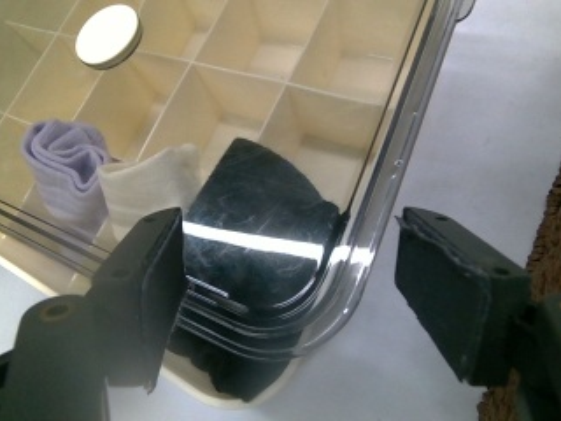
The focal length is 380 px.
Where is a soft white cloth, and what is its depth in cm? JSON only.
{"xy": [148, 186], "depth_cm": 15.6}
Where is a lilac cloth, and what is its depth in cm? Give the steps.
Location: (65, 153)
Opposite edges: (53, 120), (96, 232)
Apparent size = sqrt((96 - 53)^2 + (232 - 120)^2) = 120 px
Real size: about 5.8 cm
Depth = focal length * real size / apparent size = 380 * 5.8 / 120 = 18.4 cm
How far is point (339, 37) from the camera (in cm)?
21.9
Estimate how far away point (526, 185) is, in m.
0.180
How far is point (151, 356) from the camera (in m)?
0.070
